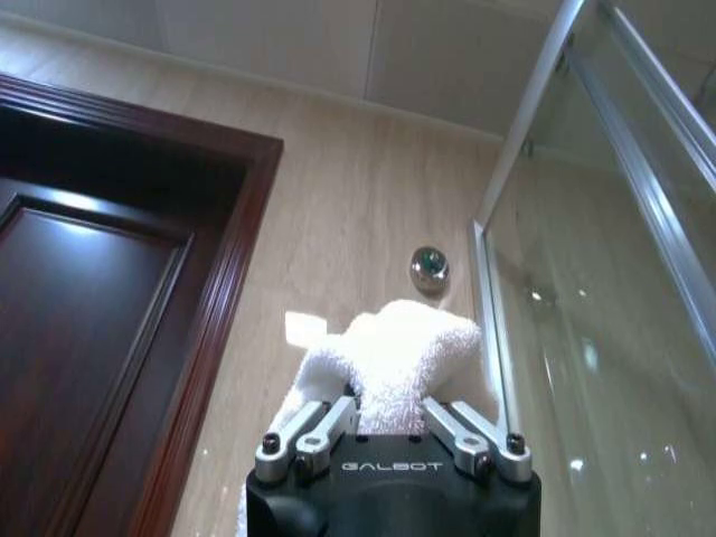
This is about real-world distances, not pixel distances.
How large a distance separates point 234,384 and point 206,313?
12.2 centimetres

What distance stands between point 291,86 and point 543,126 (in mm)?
736

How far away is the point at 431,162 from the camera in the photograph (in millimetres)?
1063

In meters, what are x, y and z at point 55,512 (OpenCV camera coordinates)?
(-0.520, 0.304, 0.620)

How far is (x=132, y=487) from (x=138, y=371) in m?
0.175

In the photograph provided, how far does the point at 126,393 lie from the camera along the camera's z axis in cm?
72.1

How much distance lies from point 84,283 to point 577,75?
1043 millimetres

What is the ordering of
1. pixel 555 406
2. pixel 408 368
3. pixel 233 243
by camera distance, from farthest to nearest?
pixel 233 243
pixel 555 406
pixel 408 368

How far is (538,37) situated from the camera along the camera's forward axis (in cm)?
96.0

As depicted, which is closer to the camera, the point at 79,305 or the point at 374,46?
the point at 79,305

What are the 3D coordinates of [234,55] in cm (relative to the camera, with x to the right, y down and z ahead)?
(-37.7, -49.3, 108.5)

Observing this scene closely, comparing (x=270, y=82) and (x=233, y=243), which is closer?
(x=233, y=243)

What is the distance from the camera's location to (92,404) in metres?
0.705

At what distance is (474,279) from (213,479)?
0.615 m

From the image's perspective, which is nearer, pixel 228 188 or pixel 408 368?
pixel 408 368

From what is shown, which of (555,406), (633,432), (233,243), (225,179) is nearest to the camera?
(633,432)

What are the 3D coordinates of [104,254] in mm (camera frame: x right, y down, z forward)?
(-617, -38, 874)

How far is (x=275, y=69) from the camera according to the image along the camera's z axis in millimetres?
1095

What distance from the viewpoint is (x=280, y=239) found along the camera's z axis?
83.6 centimetres

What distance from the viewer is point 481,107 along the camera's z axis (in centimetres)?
108.9

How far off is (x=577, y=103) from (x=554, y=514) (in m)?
0.482

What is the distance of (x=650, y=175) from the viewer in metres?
0.421

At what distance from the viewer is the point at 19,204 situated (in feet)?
2.968
